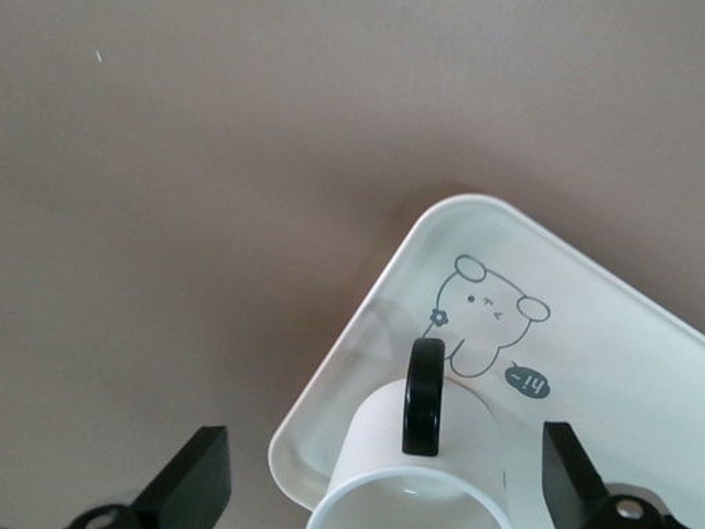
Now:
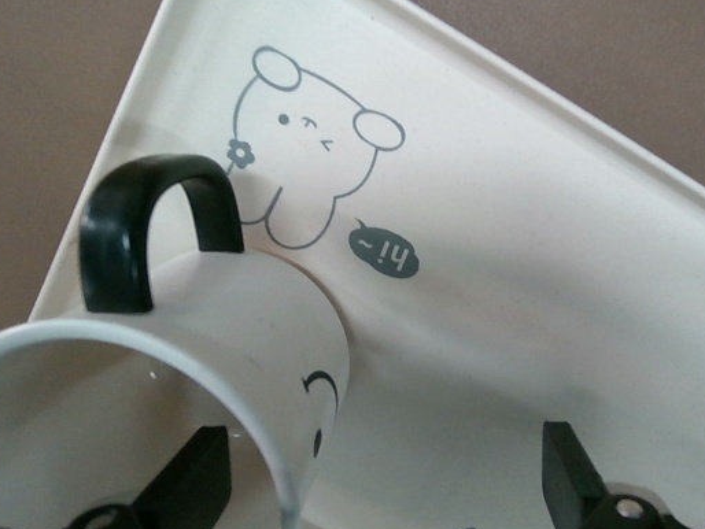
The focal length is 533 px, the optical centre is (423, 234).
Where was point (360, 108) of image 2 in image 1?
[522, 295]
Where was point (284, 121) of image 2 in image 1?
[471, 300]
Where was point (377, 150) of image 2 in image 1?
[531, 320]
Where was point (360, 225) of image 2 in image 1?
[513, 365]
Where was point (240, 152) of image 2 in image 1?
[439, 317]
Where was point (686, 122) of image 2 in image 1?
out of view
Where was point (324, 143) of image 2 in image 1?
[496, 314]
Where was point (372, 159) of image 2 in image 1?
[526, 326]
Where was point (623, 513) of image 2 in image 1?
on the gripper
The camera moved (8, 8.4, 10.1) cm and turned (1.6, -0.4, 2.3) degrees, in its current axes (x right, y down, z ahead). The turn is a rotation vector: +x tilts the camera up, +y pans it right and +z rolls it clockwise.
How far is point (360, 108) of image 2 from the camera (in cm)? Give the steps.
In image 1: (522, 295)
Lens distortion: small
Corrected for the turn = (522, 295) rotated by (-1.6, 0.4, -2.3) degrees = (529, 306)
Parallax in y = 306 − 108 = 198 px
Pixels from centre = 306 − 234 = 72 px
Depth = (focal length × move down − pixels from centre × move ahead) / parallax = (533 × 8.4 − 72 × 10.1) / 198 = (4477.2 − 727.2) / 198 = 3750 / 198 = 18.9 cm
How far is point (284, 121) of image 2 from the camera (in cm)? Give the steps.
In image 1: (471, 300)
Lens distortion: small
Corrected for the turn = (471, 300) rotated by (-1.6, 0.4, -2.3) degrees = (478, 313)
Parallax in x = 478 − 284 = 194 px
Pixels from centre = 478 − 423 = 55 px
Depth = (focal length × move right − pixels from centre × move ahead) / parallax = (533 × 8 − 55 × 10.1) / 194 = (4264 − 555.5) / 194 = 3708.5 / 194 = 19.1 cm
